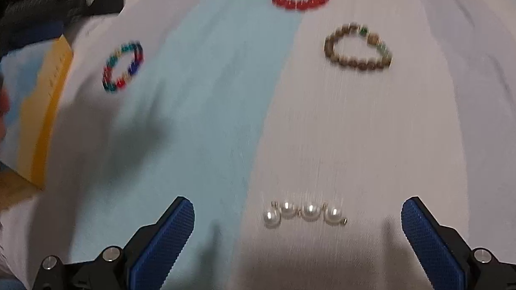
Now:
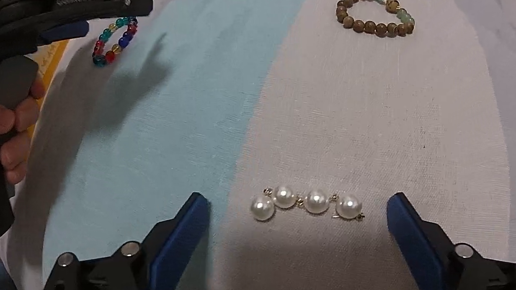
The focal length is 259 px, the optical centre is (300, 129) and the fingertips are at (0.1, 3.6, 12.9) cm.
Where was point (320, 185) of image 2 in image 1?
[313, 197]
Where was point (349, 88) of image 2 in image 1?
[336, 118]
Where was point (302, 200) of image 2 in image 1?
[300, 209]
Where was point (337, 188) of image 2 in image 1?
[326, 200]
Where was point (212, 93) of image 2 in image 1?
[220, 123]
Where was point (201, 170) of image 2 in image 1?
[217, 189]
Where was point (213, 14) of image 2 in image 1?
[213, 45]
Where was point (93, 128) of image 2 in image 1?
[110, 154]
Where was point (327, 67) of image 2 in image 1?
[317, 99]
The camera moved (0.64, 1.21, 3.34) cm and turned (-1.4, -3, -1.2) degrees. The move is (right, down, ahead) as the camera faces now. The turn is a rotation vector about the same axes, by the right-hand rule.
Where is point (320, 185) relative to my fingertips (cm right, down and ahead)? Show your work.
Match in image 1: (313, 197)
Lens distortion: small
Without the rotation = (313, 197) rotated by (1.4, 3, 1.2) degrees = (325, 191)
Parallax in y = 191 - 185 = 6 px, too small to triangulate
Depth ≈ 11.9 cm
Right of the camera = (x - centre x) × depth / focal length = (320 - 300) × 11.9 / 259 = 0.9 cm
Down from the camera = (y - centre y) × depth / focal length = (185 - 129) × 11.9 / 259 = 2.6 cm
Offset = (right, down, depth) - fingertips = (0.9, 2.6, 11.9) - (0.1, 3.6, 12.9) = (0.8, -1.0, -1.0) cm
Between the fingers? maybe
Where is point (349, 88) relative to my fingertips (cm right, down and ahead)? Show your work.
Match in image 1: (336, 118)
Lens distortion: small
Without the rotation = (336, 118) rotated by (1.4, 3, 1.2) degrees = (350, 112)
Parallax in y = 112 - 88 = 24 px
Pixels from centre = 112 - 129 = -17 px
Depth = (focal length × move down - pixels from centre × move ahead) / parallax = (259 × 1.21 - (-17) × 3.34) / 24 = (313.39 - (-56.78)) / 24 = 370.17 / 24 = 15.4 cm
Right of the camera = (x - centre x) × depth / focal length = (349 - 300) × 15.4 / 259 = 2.9 cm
Down from the camera = (y - centre y) × depth / focal length = (88 - 129) × 15.4 / 259 = -2.4 cm
Offset = (right, down, depth) - fingertips = (2.9, -2.4, 15.4) - (0.1, 3.6, 12.9) = (2.8, -6.0, 2.5) cm
Between the fingers? no
